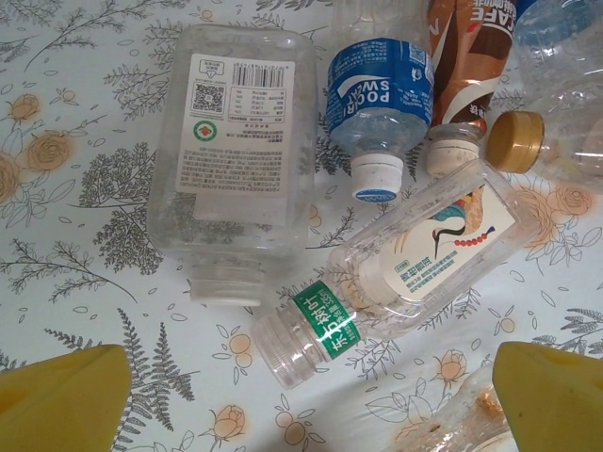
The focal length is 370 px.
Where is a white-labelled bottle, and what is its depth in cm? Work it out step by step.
Location: (233, 179)
Edges: (217, 303), (250, 28)
Apparent size = √((250 − 217)² + (303 − 28)²) = 277 px
Real size ≈ 16.1 cm
Depth = focal length × real size / apparent size = 370 × 16.1 / 277 = 21.5 cm
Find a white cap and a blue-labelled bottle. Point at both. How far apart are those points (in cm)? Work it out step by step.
White cap: pixel (375, 171), depth ≈ 21.1 cm
Blue-labelled bottle: pixel (380, 104), depth ≈ 20.3 cm
Gap across the image ≈ 3.7 cm
Depth gap = 21.1 − 20.3 = 0.8 cm
Straight-line distance = √(gap across the image² + depth gap²) = √(3.7² + 0.8²) = 3.8 cm
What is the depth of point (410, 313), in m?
0.183
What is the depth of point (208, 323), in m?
0.227
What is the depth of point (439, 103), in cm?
24.3
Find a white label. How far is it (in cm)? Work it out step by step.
Location: (239, 99)
Edges: (183, 122), (290, 132)
Apparent size = √((290 − 183)² + (132 − 122)²) = 107 px
Real size ≈ 5.9 cm
Depth = focal length × real size / apparent size = 370 × 5.9 / 107 = 20.4 cm
